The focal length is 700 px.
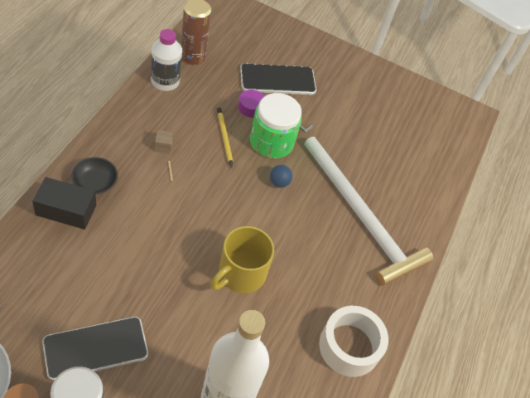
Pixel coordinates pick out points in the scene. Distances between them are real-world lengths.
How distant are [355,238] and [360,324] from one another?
176 mm

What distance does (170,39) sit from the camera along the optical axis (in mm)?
1297

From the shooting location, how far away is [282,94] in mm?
1295

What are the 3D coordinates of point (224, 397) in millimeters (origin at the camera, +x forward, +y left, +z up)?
(916, 54, -260)

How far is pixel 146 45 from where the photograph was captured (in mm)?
2381

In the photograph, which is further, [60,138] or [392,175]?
[60,138]

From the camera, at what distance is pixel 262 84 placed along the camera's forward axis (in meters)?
1.43

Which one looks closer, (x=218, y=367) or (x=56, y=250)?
(x=218, y=367)

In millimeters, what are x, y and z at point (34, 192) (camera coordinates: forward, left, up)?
(1208, 399, 11)

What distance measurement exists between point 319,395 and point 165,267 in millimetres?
326

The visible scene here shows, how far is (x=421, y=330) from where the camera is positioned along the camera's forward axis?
1.93 m

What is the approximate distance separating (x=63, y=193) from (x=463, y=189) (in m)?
0.75

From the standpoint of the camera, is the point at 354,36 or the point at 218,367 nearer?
the point at 218,367

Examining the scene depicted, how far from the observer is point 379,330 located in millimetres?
1108

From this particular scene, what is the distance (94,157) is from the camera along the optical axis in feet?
4.08

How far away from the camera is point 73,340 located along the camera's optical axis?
1.06 m

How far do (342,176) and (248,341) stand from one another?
1.815 ft
